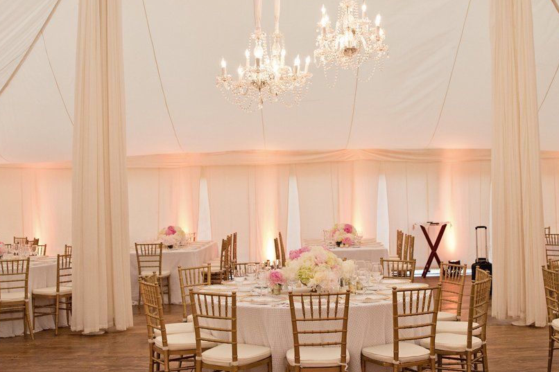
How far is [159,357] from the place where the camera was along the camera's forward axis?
5892 mm

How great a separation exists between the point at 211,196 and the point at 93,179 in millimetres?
6184

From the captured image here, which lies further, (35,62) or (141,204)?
(141,204)

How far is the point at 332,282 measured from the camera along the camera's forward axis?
15.6 ft

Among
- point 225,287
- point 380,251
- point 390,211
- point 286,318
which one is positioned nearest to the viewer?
point 286,318

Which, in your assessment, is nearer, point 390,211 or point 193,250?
point 193,250

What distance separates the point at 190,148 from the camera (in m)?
13.2

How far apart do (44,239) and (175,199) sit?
10.4 feet

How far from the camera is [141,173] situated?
14.2 meters

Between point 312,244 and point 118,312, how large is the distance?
4173 mm

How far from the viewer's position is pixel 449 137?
505 inches

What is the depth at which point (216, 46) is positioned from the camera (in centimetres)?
1045

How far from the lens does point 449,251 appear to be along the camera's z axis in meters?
13.8

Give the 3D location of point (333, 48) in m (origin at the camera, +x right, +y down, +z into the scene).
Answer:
(0.51, -1.28, 5.94)

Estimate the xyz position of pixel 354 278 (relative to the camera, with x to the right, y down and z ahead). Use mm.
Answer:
(619, 765, 5264)

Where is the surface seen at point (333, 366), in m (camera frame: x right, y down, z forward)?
(0.37, 1.22, 4.31)

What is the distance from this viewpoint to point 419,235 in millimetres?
13860

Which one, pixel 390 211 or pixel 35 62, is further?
pixel 390 211

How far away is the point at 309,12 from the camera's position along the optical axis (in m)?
10.0

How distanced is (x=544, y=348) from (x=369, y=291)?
2.41 m

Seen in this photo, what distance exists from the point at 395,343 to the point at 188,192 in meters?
10.1

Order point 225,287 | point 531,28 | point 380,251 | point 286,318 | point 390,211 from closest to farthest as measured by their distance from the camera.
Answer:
point 286,318
point 225,287
point 531,28
point 380,251
point 390,211

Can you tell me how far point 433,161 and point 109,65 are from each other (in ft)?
25.9
